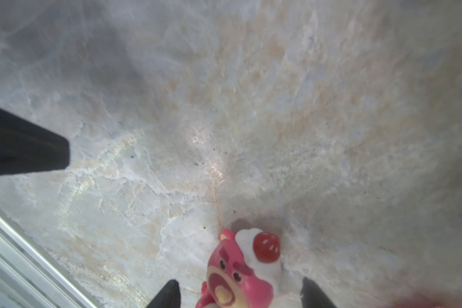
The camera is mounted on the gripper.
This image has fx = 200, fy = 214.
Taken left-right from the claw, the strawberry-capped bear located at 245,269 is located 3 mm right.
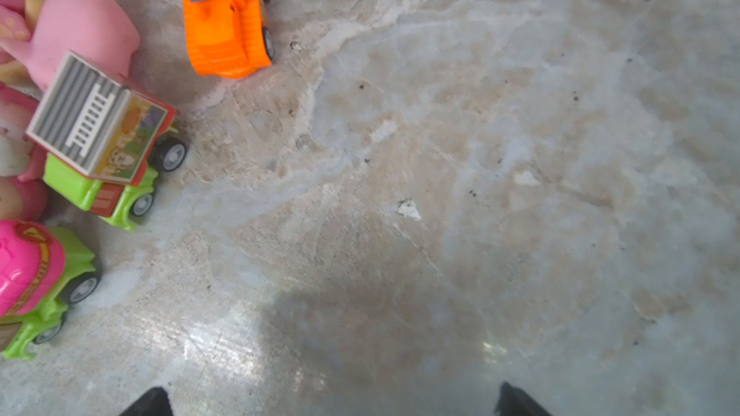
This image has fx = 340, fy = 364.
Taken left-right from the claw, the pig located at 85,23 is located 87 mm left.
